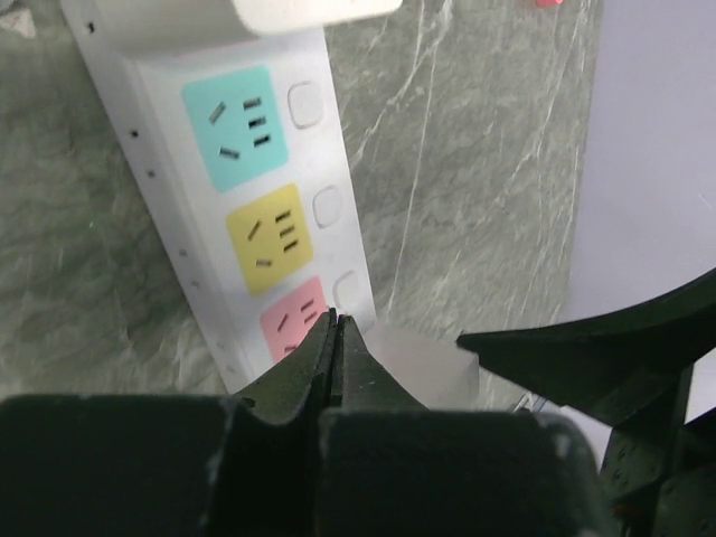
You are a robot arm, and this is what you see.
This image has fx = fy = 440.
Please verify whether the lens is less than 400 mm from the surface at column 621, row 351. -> Yes
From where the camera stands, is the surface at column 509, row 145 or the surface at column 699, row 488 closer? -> The surface at column 699, row 488
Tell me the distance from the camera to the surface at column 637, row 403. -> Around 178 mm
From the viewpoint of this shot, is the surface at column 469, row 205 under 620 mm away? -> Yes
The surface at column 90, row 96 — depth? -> Around 137 mm
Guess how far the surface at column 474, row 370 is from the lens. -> Around 198 mm
